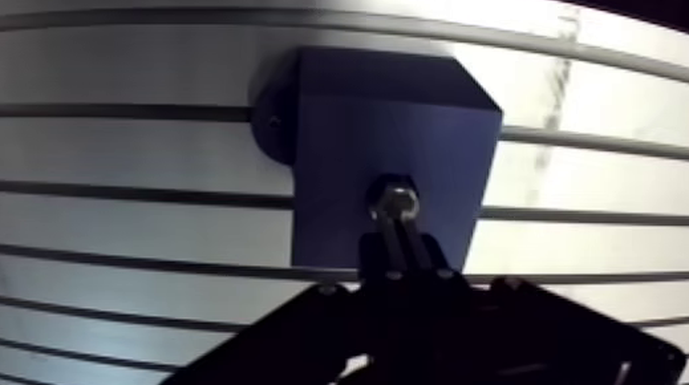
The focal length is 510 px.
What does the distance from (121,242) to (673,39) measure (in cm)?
34.3

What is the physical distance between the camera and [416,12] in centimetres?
22.6

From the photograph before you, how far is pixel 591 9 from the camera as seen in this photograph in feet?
0.744

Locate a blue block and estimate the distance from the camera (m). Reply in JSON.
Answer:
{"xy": [343, 148], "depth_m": 0.182}

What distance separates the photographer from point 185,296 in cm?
30.6

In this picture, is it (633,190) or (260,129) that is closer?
(260,129)

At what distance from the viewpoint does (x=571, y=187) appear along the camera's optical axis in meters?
0.280

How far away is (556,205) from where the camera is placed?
285mm

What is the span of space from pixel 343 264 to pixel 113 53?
150mm

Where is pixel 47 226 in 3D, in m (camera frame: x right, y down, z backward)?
(-0.182, 0.021, -0.275)

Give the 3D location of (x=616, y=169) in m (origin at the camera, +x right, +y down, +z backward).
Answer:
(0.164, -0.014, -0.275)

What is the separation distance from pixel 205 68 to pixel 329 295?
15.0 cm

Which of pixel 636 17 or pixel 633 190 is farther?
pixel 633 190

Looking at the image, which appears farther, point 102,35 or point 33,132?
point 33,132

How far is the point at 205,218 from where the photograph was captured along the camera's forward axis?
277mm

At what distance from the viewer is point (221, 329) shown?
12.81 inches

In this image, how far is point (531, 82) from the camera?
0.806 feet

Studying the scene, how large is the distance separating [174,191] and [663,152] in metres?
0.297
